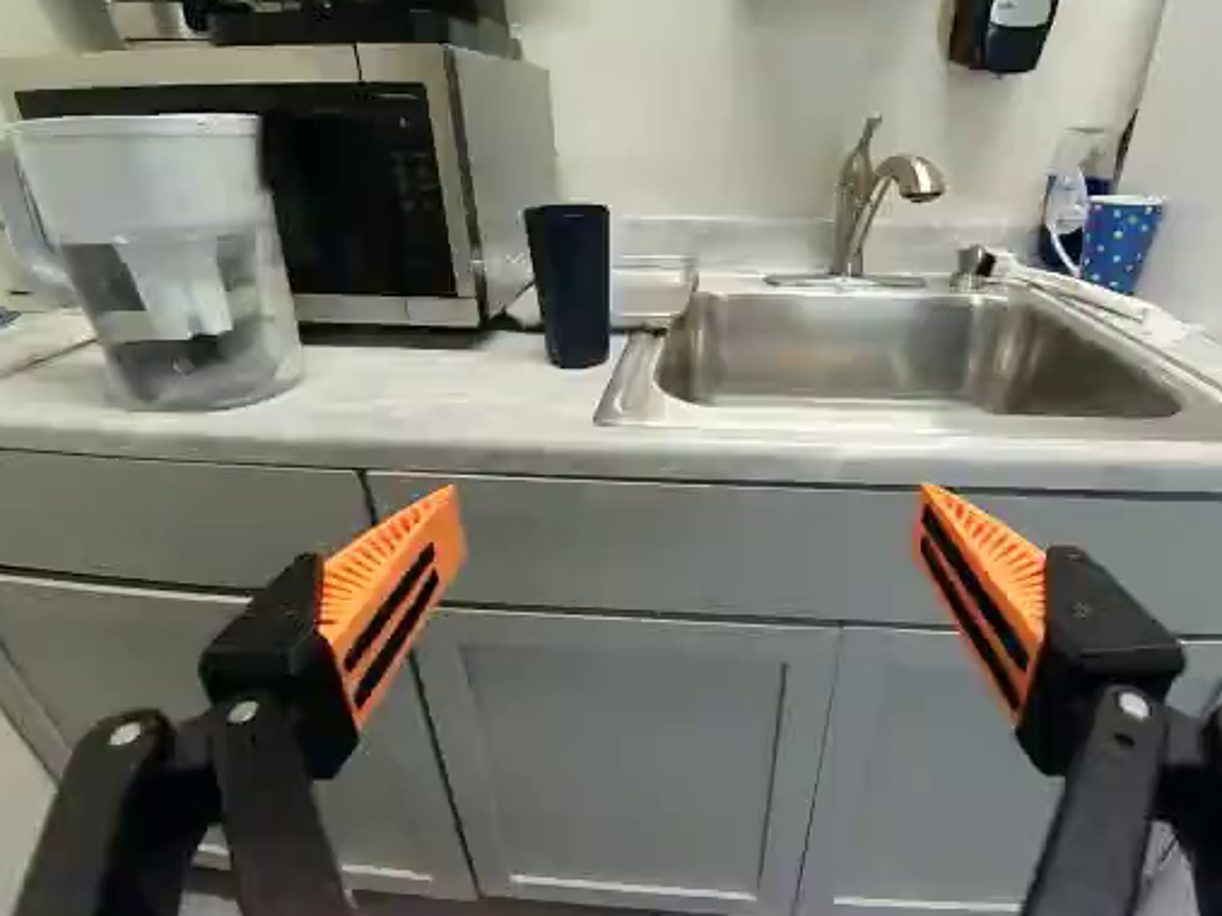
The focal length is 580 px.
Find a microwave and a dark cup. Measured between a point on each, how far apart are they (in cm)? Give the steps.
Microwave: pixel (406, 150), depth ~ 60.0 cm
Dark cup: pixel (567, 235), depth ~ 58.4 cm
Difference across the image ~ 19.6 cm
Depth difference = 60.0 - 58.4 = 1.6 cm
Distance = sqrt(difference across the image**2 + depth difference**2) = sqrt(19.6**2 + 1.6**2) = 19.7 cm
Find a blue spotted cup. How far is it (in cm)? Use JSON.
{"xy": [1124, 222], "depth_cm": 80.8}
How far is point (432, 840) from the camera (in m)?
0.69
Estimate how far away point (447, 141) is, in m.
0.59
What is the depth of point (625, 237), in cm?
101.0
